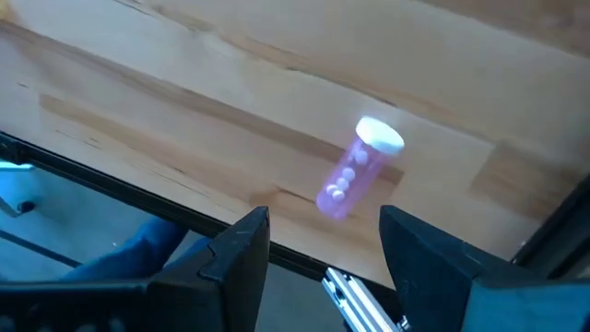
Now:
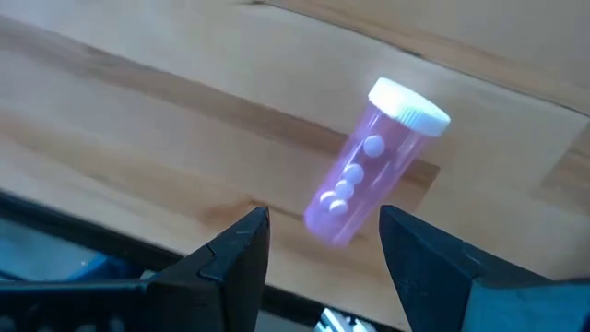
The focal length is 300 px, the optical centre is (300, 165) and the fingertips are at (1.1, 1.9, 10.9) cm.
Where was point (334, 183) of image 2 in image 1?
[335, 180]
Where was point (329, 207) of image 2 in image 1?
[332, 195]
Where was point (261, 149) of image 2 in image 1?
[288, 156]
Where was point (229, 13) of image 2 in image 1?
[274, 74]
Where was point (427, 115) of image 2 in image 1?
[387, 143]
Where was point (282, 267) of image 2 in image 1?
[298, 236]
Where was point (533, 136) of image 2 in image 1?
[462, 155]
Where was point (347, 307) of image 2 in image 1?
[344, 267]
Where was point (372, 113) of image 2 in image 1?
[358, 139]
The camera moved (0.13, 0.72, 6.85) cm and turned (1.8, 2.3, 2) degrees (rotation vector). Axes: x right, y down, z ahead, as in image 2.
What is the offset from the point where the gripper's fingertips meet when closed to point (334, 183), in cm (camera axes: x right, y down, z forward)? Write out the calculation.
Same point in image 1: (335, 180)
Lens distortion: small
Without the rotation = (335, 180) rotated by (-1.8, -2.3, -2) degrees = (324, 188)
Disparity in x = 324 - 334 = -10 px
Pixels from centre = 324 - 300 = 24 px
Depth = (focal length * move right - pixels from centre * move ahead) / disparity = (300 * 0.13 - 24 * 6.85) / (-10) = (39 - 164.4) / (-10) = -125.4 / (-10) = 12.5 cm
Right of the camera = (x - centre x) * depth / focal length = (334 - 300) * 12.5 / 300 = 1.4 cm
Down from the camera = (y - centre y) * depth / focal length = (183 - 165) * 12.5 / 300 = 0.8 cm
From the fingertips = (right, down, depth) - fingertips = (1.4, 0.8, 12.5) - (1.1, 1.9, 10.9) = (0.3, -1.1, 1.6) cm
Would closing now pinch that exact spot? no
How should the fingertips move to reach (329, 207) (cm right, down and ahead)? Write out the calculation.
Same point in image 1: (332, 195)
Lens distortion: small
Without the rotation = (332, 195) rotated by (-1.8, -2.3, -2) degrees = (321, 204)
Disparity in x = 321 - 329 = -8 px, too small to triangulate
Depth by eye ≈ 12.8 cm
Right of the camera = (x - centre x) * depth / focal length = (329 - 300) * 12.8 / 300 = 1.2 cm
Down from the camera = (y - centre y) * depth / focal length = (207 - 165) * 12.8 / 300 = 1.8 cm
From the fingertips = (right, down, depth) - fingertips = (1.2, 1.8, 12.8) - (1.1, 1.9, 10.9) = (0.1, -0.1, 1.9) cm
Would closing now pinch that exact spot? no
